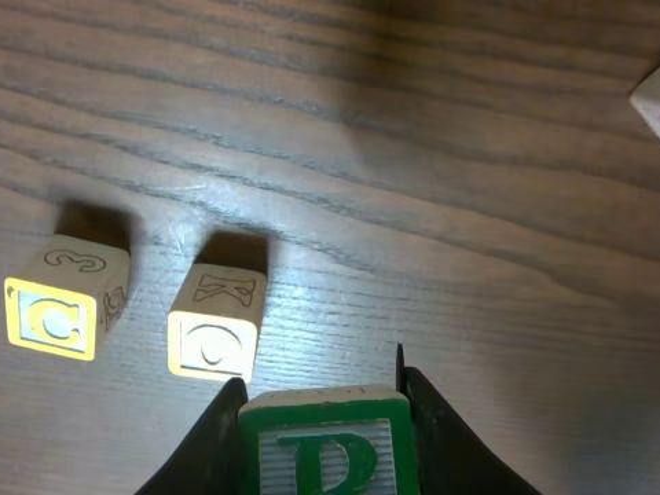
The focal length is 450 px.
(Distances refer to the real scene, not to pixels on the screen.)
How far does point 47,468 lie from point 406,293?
0.217 metres

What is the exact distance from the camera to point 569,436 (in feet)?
0.729

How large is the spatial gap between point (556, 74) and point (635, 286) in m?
0.094

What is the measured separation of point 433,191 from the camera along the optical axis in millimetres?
158

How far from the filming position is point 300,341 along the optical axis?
191mm

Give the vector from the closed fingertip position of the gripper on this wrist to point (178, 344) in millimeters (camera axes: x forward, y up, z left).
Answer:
(58, 1, 49)

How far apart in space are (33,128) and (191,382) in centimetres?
12.3

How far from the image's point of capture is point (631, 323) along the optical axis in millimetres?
188

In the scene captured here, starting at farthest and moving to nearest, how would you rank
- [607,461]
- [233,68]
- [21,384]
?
1. [607,461]
2. [21,384]
3. [233,68]

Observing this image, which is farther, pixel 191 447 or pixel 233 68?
pixel 233 68

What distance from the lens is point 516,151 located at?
0.496 ft

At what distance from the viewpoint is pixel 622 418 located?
21.6cm

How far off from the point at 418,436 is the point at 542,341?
0.139 meters

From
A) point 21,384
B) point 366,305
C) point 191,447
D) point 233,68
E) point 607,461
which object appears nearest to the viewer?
point 191,447

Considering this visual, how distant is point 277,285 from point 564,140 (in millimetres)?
114

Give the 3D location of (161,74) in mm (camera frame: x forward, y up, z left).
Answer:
(138, 54, 53)

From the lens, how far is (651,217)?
16.4 cm

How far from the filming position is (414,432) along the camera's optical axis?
7.7cm

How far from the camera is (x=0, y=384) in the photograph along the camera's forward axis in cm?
20.4

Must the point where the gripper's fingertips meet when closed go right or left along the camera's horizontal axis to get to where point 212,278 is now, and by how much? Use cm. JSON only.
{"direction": "left", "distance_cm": 4.0}

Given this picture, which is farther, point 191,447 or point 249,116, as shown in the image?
point 249,116

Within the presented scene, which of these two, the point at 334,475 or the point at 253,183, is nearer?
the point at 334,475

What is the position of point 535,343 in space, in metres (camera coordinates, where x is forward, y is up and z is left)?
(0.192, -0.040, -0.087)

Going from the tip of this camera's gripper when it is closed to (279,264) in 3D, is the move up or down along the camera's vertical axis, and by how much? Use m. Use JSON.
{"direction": "up", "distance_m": 0.028}

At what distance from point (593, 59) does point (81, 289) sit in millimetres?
177

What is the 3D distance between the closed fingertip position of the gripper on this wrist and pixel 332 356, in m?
0.102

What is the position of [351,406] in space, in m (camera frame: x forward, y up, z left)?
(0.079, -0.028, -0.004)
